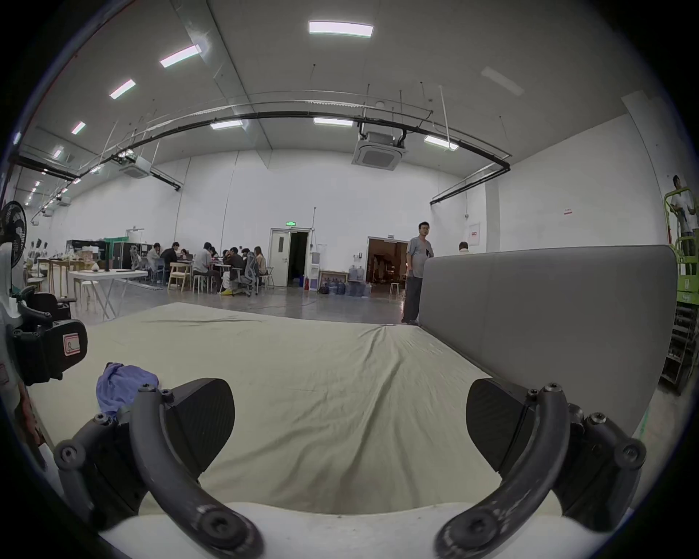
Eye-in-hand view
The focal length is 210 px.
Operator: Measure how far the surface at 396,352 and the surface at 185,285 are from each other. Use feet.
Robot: 18.3 feet
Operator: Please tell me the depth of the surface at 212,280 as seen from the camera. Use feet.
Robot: 14.7 feet
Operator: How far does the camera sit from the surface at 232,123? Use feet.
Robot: 14.7 feet
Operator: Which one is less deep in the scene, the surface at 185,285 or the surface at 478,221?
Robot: the surface at 185,285
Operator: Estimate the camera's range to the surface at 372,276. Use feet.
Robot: 26.3 feet
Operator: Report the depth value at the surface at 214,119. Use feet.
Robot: 9.0 feet
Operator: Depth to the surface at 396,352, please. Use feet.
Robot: 3.1 feet
